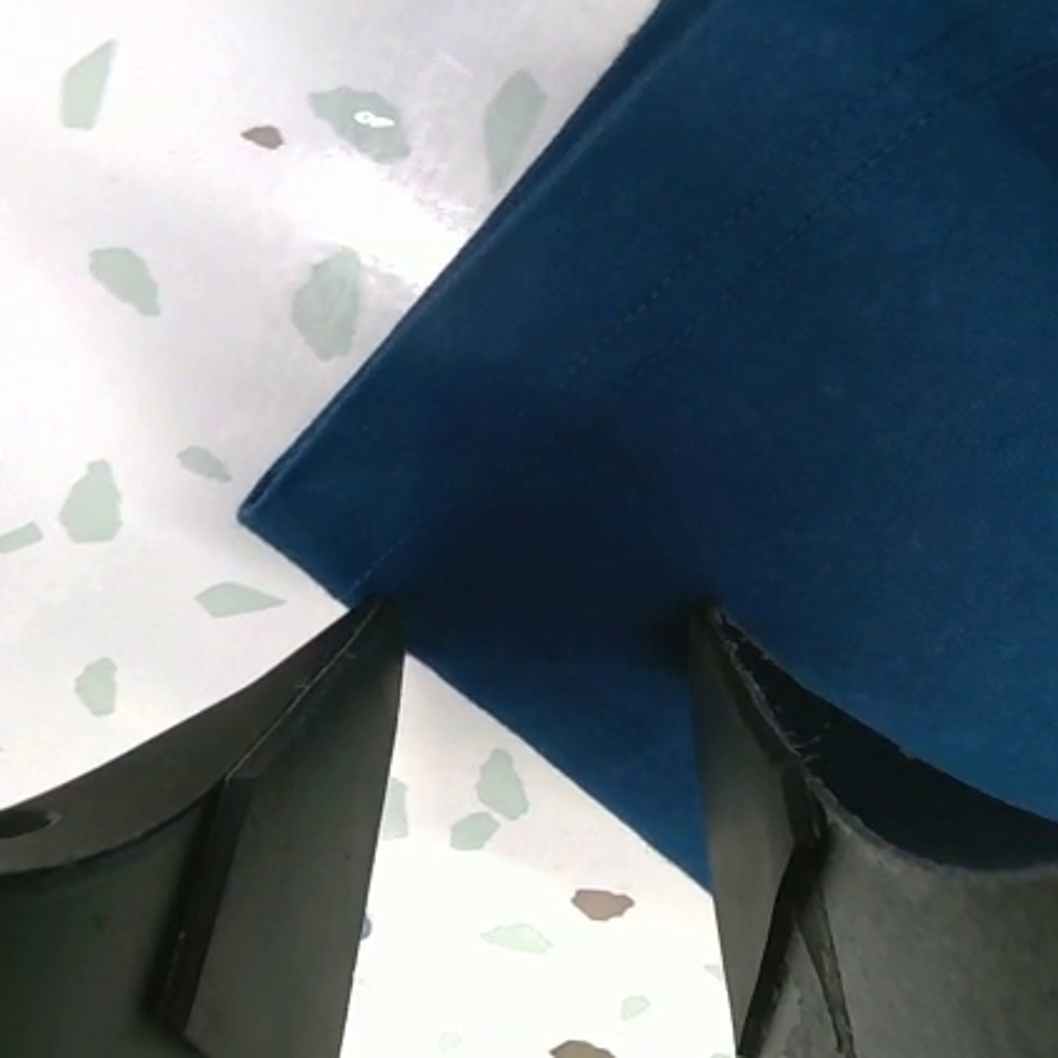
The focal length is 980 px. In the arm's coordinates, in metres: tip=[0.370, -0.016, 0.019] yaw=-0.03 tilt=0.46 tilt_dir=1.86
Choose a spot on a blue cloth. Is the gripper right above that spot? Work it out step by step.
Blue cloth: pixel (919, 321)
Going straight down, the gripper lands at: (547, 606)
Error right in the image ≈ 0.050 m
Error up in the image ≈ 0.049 m
Image right, in the arm's axes = (cos(yaw), sin(yaw)) = (cos(-0.03), sin(-0.03)) = (1.000, -0.030)
Image up, in the arm's axes = (-sin(yaw), cos(yaw)) = (0.030, 1.000)
Move = error right × image right + error up × image up = 0.050 × (1.000, -0.030) + 0.049 × (0.030, 1.000) = (0.051, 0.048) m
Goal = tip + move = (0.370, -0.016) + (0.051, 0.048) = (0.421, 0.032) m
Length of the move = √(0.051² + 0.048²) = 0.070 m
Lined up (within 0.02 m)? 0.070 ≥ 0.02, so no
